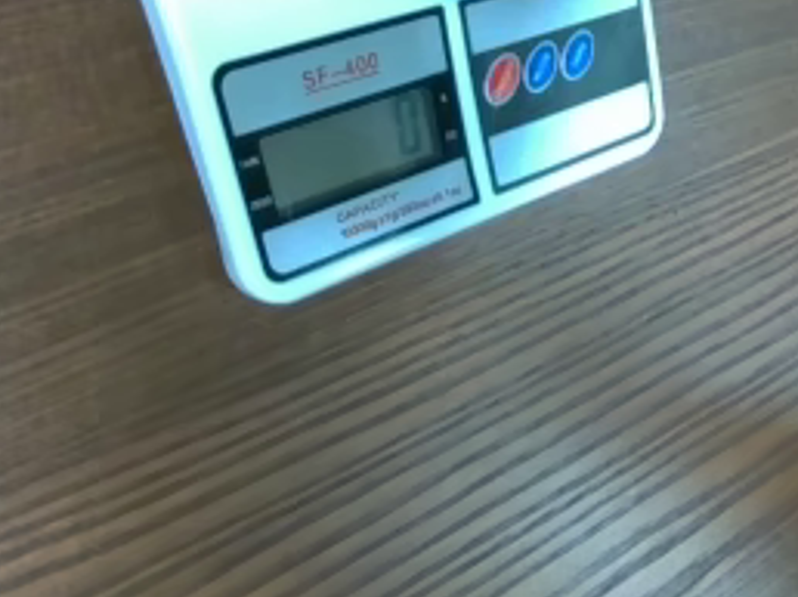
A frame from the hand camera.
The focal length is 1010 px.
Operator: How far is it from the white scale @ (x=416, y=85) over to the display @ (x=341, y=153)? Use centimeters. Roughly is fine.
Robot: 3 cm
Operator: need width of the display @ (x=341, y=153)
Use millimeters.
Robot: 20 mm
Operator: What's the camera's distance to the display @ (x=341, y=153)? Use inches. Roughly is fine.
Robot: 10 in
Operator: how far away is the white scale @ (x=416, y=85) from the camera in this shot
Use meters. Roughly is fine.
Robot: 0.27 m
